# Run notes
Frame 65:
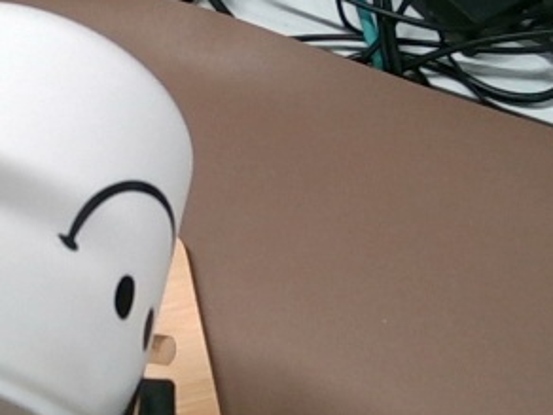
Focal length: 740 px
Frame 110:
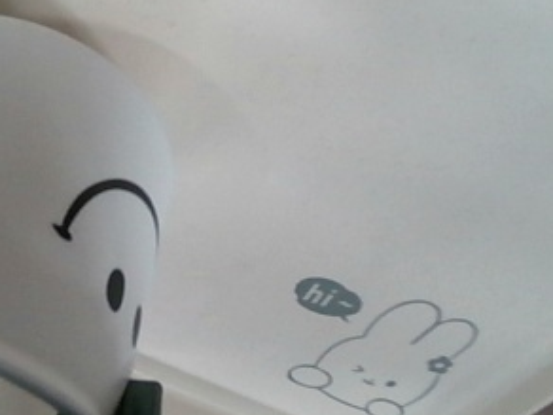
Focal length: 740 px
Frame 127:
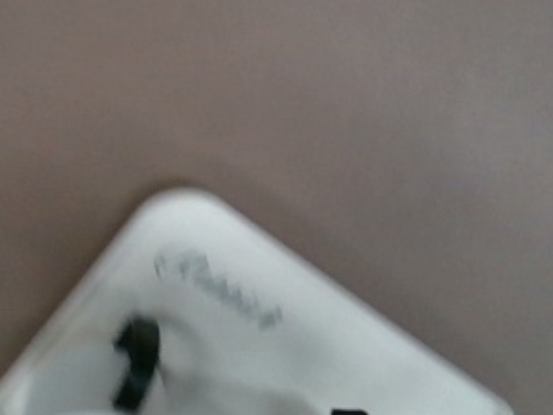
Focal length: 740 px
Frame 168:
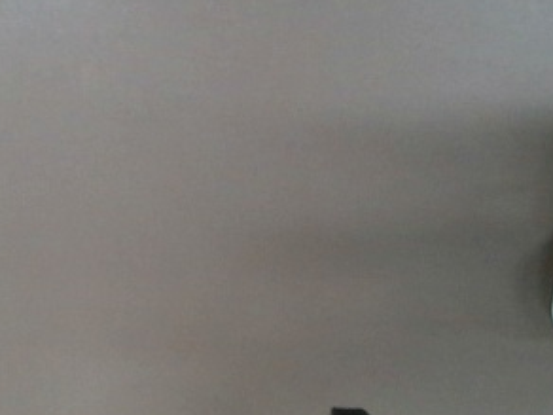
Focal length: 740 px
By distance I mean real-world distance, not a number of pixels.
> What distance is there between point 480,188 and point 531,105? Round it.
8 centimetres
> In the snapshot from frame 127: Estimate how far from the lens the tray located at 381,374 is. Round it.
50 centimetres
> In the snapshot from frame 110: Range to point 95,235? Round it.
14 centimetres
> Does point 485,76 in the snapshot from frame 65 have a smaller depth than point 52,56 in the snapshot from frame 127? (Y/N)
N
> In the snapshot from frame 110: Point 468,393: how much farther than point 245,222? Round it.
7 centimetres
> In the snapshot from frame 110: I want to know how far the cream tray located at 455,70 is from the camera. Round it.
22 centimetres
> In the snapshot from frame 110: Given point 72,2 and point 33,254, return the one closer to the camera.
point 33,254
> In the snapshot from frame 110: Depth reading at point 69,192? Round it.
14 centimetres
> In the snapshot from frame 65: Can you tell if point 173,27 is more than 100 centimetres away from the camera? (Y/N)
N
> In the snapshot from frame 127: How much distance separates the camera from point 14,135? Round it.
39 centimetres
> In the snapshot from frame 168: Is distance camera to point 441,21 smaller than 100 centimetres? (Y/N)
Y
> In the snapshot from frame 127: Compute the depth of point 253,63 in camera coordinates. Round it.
41 centimetres
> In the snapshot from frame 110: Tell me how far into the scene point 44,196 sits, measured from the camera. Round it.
14 centimetres
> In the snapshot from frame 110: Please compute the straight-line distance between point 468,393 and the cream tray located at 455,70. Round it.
15 centimetres
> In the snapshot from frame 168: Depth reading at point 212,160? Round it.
62 centimetres
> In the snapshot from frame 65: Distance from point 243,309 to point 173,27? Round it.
21 centimetres
